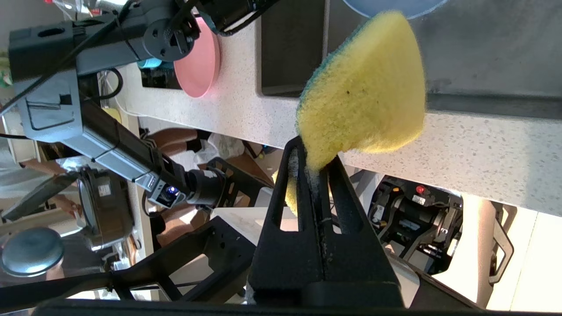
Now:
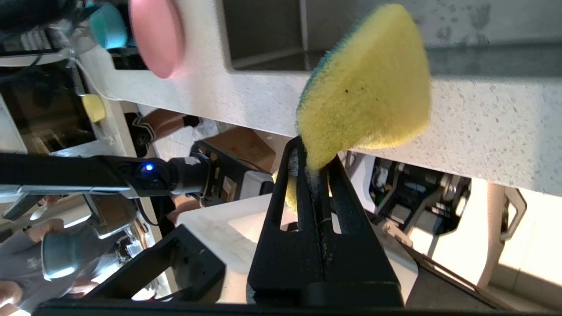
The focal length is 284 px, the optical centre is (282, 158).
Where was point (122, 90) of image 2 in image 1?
[146, 106]
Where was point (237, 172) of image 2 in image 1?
[252, 188]
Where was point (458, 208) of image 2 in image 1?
[449, 248]
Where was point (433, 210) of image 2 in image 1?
[425, 250]
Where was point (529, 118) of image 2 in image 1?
[514, 146]
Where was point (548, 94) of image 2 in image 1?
[528, 128]
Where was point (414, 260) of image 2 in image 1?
[415, 273]
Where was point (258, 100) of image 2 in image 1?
[284, 122]
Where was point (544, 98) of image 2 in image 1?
[525, 131]
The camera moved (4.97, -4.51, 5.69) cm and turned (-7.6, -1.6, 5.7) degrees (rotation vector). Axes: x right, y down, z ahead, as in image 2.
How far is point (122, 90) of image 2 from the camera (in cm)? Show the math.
Match in image 1: (146, 106)
Lens distortion: small
Without the rotation = (146, 106) rotated by (7.6, 1.6, -5.7) degrees = (145, 81)
Shift in x = 145 - 122 = 23 px
Pixels from centre = 145 - 282 = -137 px
Depth = (focal length * move right - pixels from centre * move ahead) / shift = (284 * 4.97 - (-137) * 5.69) / 23 = (1411.48 - (-779.53)) / 23 = 2191.01 / 23 = 95.3 cm
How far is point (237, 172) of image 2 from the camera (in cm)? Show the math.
Match in image 1: (252, 188)
Lens distortion: small
Without the rotation = (252, 188) rotated by (7.6, 1.6, -5.7) degrees = (261, 153)
Shift in x = 261 - 237 = 24 px
Pixels from centre = 261 - 282 = -21 px
Depth = (focal length * move right - pixels from centre * move ahead) / shift = (284 * 4.97 - (-21) * 5.69) / 24 = (1411.48 - (-119.49)) / 24 = 1530.97 / 24 = 63.8 cm
